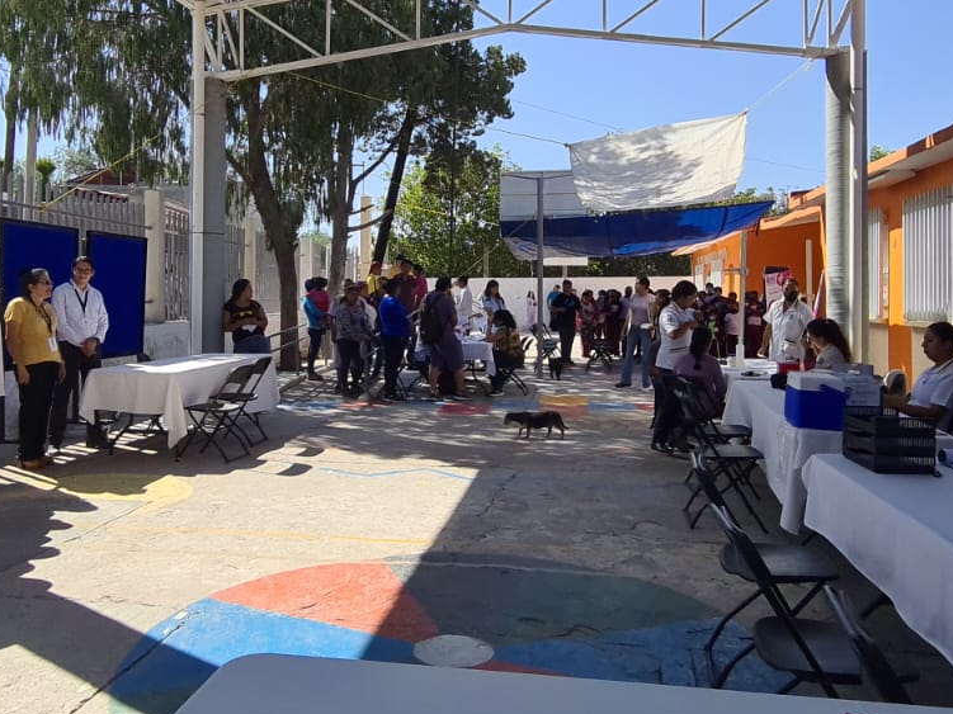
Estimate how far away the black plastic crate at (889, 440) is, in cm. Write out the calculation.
Edges: (841, 440), (937, 440)
Real span ≈ 36.8 cm
Span in pixels = 937 − 841 = 96 px
Focal length ≈ 960 px
Distance from the camera = focal length × real span / span in pixels = 960 × 36.8 / 96 = 368.0 cm
